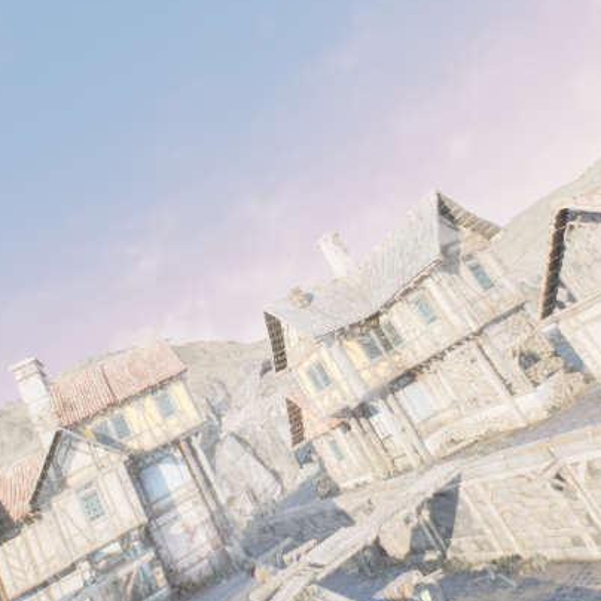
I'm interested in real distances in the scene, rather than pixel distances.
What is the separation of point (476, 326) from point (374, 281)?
6.04 metres

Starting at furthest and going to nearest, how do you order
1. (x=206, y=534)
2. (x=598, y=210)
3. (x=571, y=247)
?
(x=206, y=534)
(x=571, y=247)
(x=598, y=210)

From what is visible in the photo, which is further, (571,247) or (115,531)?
(115,531)

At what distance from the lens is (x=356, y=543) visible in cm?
1491

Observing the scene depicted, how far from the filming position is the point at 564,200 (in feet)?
49.5

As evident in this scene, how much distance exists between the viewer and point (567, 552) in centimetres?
1502

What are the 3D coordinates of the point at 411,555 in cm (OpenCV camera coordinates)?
(483, 1130, 2130)

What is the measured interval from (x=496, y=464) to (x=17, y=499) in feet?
73.4

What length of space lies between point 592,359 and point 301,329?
11.0 meters

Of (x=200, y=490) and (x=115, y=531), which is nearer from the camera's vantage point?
(x=115, y=531)

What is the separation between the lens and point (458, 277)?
20033 millimetres

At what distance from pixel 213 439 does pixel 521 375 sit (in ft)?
170

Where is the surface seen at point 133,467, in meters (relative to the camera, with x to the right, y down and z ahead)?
(-8.68, 8.68, 24.10)

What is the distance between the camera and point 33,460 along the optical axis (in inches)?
986

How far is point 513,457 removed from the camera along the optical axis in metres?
15.5

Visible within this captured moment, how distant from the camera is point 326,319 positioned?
22269mm

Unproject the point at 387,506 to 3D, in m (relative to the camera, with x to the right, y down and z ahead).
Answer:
(3.04, 7.33, 17.06)

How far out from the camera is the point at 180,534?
2363 cm

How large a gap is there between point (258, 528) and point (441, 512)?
2037 cm

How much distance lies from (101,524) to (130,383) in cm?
714

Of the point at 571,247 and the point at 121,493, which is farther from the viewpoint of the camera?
the point at 121,493

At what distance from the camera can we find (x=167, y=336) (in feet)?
95.0

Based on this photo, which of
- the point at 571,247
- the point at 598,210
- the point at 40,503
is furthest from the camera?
the point at 40,503
